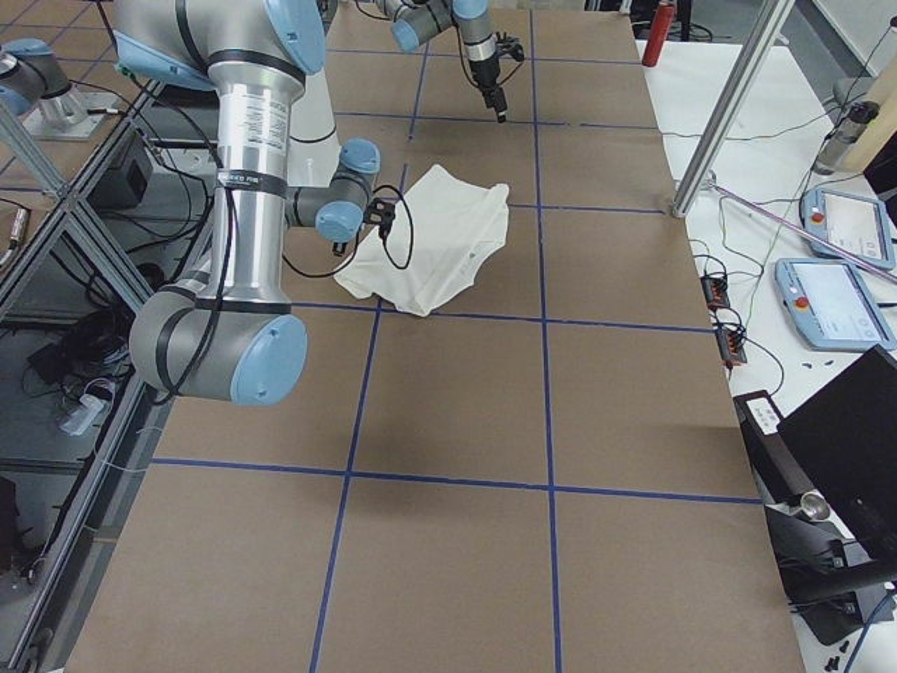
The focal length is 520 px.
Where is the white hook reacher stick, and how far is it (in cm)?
(712, 181), 165.4 cm
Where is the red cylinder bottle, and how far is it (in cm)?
(653, 48), 205.5 cm
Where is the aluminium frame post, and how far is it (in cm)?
(770, 23), 102.0 cm
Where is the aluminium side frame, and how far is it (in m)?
(121, 481), 1.855 m
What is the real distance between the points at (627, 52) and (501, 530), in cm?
182.6
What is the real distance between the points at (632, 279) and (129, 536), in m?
1.221
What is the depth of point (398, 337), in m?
1.206
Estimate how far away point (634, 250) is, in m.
1.366
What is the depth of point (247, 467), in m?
1.024
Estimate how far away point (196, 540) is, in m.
0.949
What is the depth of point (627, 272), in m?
1.322
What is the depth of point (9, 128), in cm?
133.4
